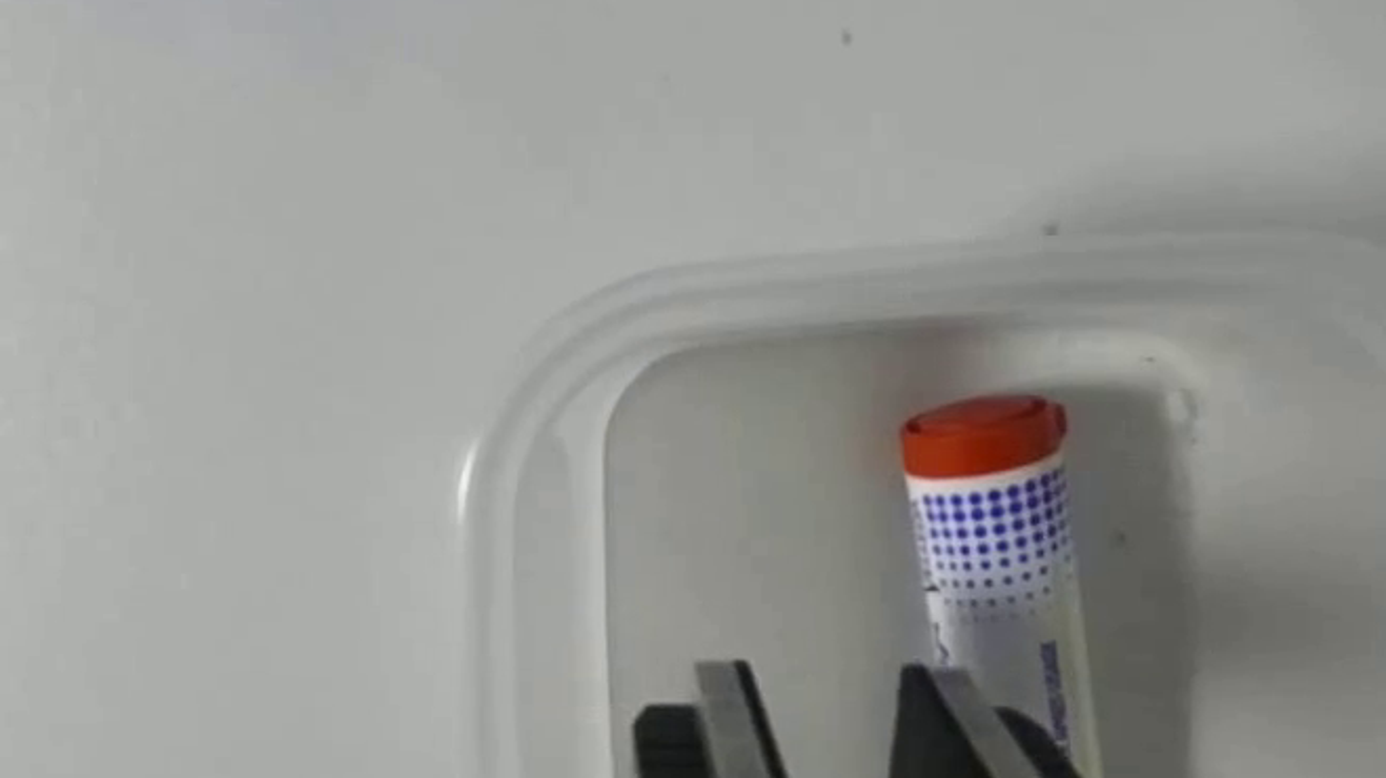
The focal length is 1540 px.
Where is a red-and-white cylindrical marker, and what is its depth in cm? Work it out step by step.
Pixel: (983, 444)
Opposite edges: (926, 605), (1078, 589)
Span in the image = √((1078 − 926)² + (605 − 589)²) = 153 px
Real span ≈ 2.0 cm
Depth = focal length × real span / span in the image = 1540 × 2.0 / 153 = 20.1 cm
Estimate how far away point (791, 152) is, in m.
0.205
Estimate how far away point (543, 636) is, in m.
0.224
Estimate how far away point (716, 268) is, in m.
0.209
